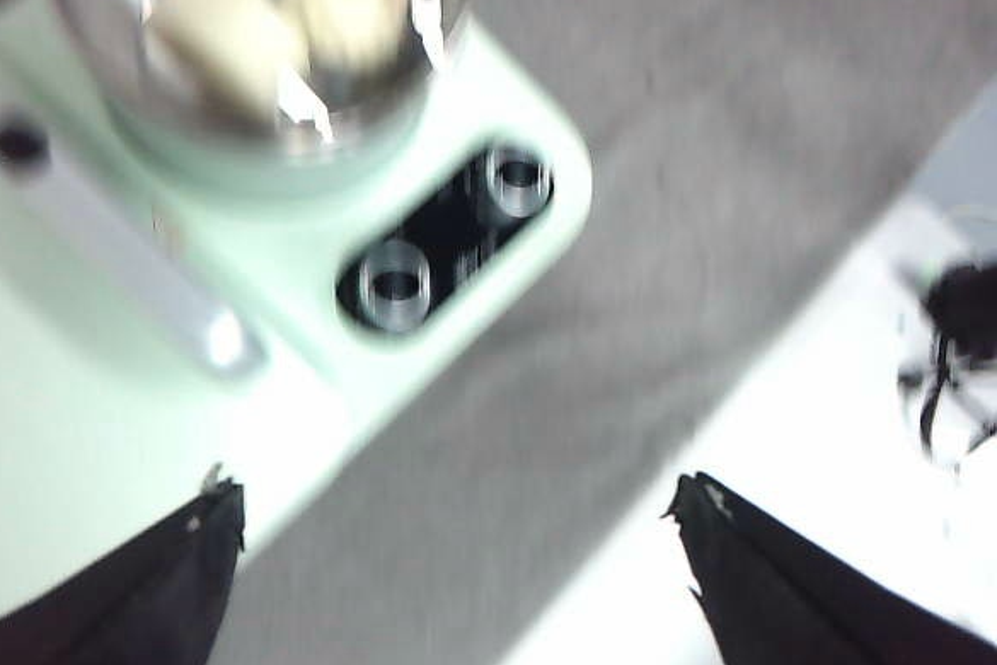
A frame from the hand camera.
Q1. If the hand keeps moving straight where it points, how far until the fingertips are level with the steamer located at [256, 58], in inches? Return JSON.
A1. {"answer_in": 8.0}

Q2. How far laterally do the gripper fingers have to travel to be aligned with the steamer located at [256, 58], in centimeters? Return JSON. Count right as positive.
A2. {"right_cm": -8.0}

